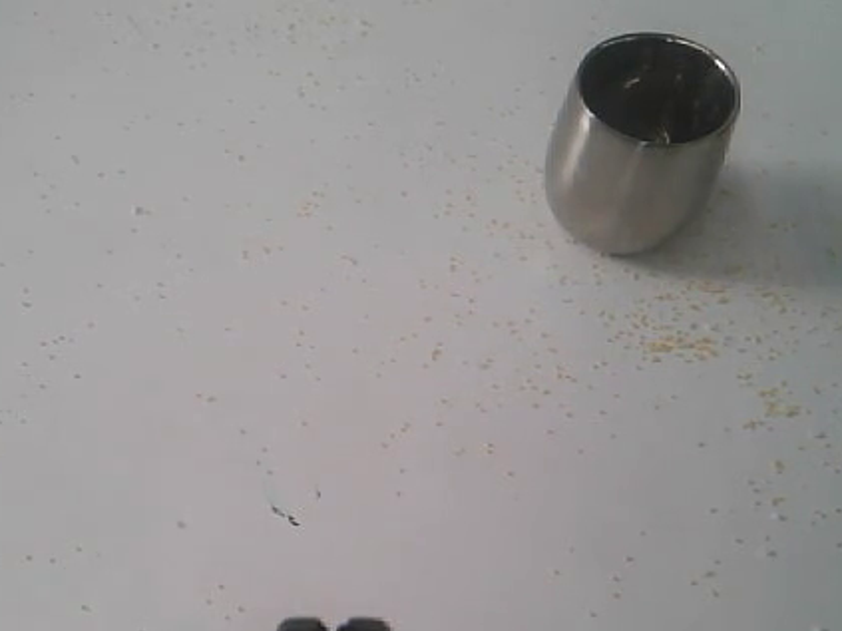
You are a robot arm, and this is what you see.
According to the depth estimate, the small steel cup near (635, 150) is 39.4 centimetres from the camera.
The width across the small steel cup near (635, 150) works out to 7.0 centimetres.
